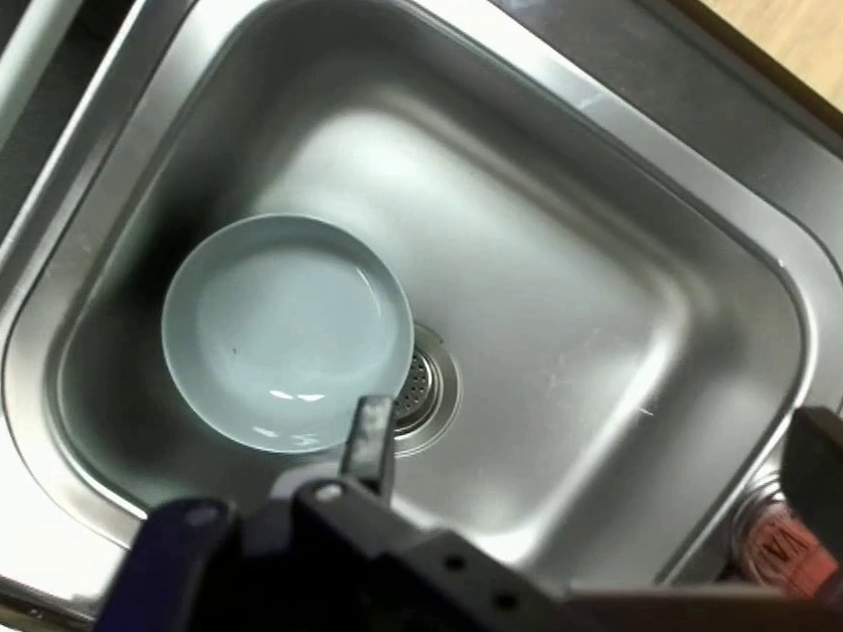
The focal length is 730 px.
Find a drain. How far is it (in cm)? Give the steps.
Location: (429, 391)
Edge pixels: (413, 452), (443, 343)
Size in the image = √((443 - 413)² + (452 - 343)²) = 113 px
Actual size ≈ 9.7 cm
Distance = focal length × actual size / size in the image = 730 × 9.7 / 113 = 62.7 cm
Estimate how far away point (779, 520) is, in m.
0.45
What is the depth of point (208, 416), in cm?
53.3
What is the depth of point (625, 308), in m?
0.60
